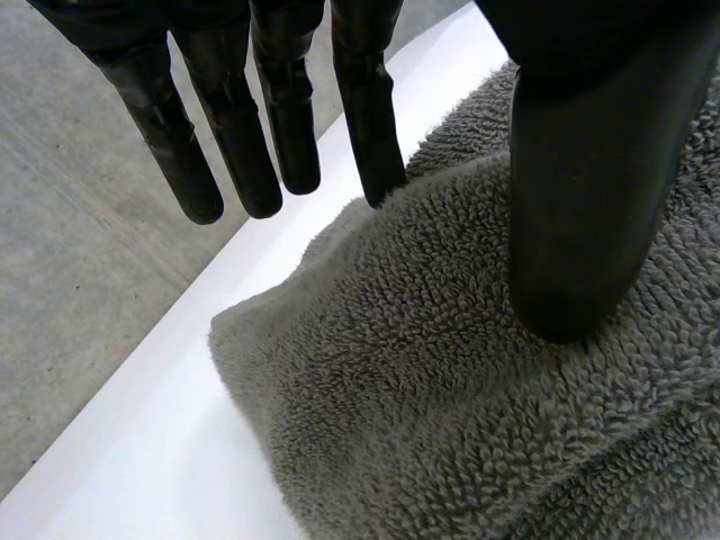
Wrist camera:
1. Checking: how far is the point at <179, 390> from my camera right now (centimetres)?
34.7 cm
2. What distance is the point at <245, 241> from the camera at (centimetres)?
53.0 cm
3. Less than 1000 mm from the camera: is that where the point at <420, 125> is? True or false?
True
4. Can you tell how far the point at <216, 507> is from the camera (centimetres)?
23.1 cm
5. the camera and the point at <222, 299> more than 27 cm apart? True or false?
True
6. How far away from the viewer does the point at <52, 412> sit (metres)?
0.435 m
